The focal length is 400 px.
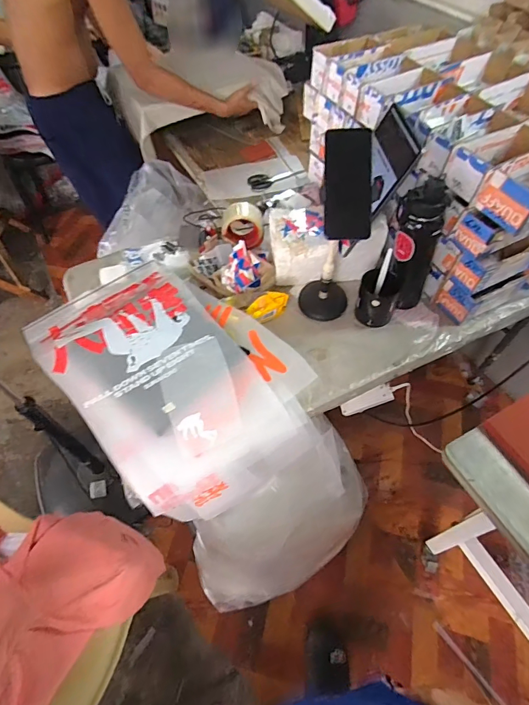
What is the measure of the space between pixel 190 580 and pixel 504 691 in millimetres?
969

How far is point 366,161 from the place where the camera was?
621 mm

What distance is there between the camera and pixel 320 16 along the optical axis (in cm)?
132.8

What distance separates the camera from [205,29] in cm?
202.8

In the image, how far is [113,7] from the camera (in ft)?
3.518

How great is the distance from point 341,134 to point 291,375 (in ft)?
1.345

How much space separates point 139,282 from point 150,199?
44.2cm

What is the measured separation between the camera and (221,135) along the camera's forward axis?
1396 millimetres

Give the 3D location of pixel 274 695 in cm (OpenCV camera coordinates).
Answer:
(2.8, 99.0, 113.9)

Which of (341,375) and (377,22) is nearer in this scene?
(341,375)

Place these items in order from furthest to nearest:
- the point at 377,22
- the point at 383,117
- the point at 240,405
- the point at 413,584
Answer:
the point at 377,22 → the point at 413,584 → the point at 383,117 → the point at 240,405

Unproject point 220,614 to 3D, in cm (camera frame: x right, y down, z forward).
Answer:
(-13.6, 80.6, 121.4)

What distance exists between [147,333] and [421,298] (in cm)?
61.2

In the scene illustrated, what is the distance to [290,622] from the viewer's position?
1.242 meters

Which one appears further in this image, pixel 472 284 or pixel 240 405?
pixel 472 284

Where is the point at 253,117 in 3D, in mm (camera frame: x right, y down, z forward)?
(-40, -838, 1406)

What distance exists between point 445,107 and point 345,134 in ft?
1.036

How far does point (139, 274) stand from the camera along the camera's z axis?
957 mm

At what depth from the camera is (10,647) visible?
2.649 ft

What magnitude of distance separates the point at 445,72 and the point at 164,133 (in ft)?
3.118

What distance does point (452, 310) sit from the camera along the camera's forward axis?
86.7 centimetres

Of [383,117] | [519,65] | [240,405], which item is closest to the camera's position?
[240,405]

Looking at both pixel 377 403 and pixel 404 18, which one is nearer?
pixel 377 403
